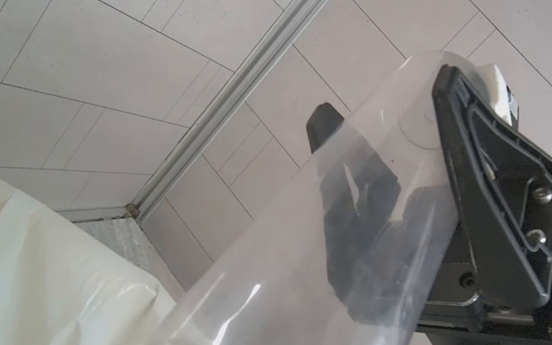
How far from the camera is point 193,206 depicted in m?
0.853

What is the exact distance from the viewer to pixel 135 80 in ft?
2.069

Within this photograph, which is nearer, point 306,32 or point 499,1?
point 499,1

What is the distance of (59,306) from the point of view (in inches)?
9.64

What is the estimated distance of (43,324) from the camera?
0.802 ft

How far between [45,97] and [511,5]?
665 millimetres

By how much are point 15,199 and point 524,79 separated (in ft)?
2.174

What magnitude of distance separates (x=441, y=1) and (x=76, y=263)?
64.4cm

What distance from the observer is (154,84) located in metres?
0.667

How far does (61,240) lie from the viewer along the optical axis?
249 millimetres

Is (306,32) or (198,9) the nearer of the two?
(198,9)

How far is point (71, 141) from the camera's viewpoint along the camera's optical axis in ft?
2.082

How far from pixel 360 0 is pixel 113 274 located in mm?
619

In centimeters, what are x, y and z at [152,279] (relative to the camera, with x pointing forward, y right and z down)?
(26.6, -7.7, 6.5)

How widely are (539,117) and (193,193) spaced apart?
0.627m

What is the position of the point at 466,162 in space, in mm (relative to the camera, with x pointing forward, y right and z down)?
(152, 72, -3)

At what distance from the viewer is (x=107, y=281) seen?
0.827 ft

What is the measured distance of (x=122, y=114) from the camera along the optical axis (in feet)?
2.185

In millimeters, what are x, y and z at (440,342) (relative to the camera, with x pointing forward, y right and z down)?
(201, 85, 83)

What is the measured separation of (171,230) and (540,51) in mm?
724
